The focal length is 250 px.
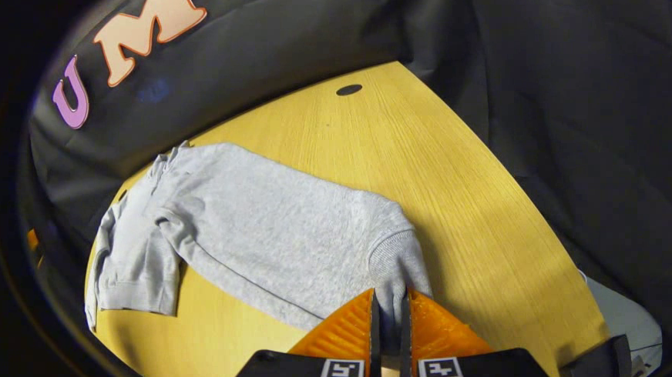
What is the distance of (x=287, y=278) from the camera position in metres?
0.209

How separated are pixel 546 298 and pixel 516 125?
0.641 meters

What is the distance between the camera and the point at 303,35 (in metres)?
0.493

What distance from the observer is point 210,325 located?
204mm

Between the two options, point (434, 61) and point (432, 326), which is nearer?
point (432, 326)

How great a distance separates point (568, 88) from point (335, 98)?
1.707ft

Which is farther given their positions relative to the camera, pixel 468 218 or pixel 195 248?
pixel 195 248

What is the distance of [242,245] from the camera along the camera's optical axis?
0.837ft

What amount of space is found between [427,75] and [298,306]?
67.2cm

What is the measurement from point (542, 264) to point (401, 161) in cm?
20.1

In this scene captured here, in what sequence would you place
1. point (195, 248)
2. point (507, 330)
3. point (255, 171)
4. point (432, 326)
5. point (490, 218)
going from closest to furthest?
point (432, 326)
point (507, 330)
point (490, 218)
point (195, 248)
point (255, 171)

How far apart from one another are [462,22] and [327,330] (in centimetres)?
77.6

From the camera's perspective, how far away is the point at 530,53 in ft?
1.194

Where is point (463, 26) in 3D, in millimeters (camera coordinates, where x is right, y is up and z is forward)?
(316, 520, 476)

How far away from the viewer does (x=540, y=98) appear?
41.5cm

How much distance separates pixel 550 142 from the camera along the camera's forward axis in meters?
0.450

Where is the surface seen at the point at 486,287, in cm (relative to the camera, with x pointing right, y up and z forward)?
(11.3, -9.0, 15.2)

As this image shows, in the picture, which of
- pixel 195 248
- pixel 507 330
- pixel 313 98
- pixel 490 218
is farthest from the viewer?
pixel 313 98

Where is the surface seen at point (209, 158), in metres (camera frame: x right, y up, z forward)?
(-0.246, 0.064, 0.427)

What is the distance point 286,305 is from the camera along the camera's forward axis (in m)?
0.187

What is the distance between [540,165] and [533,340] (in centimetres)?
64.3

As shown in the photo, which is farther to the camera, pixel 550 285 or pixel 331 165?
pixel 331 165

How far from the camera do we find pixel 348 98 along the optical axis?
17.90 inches
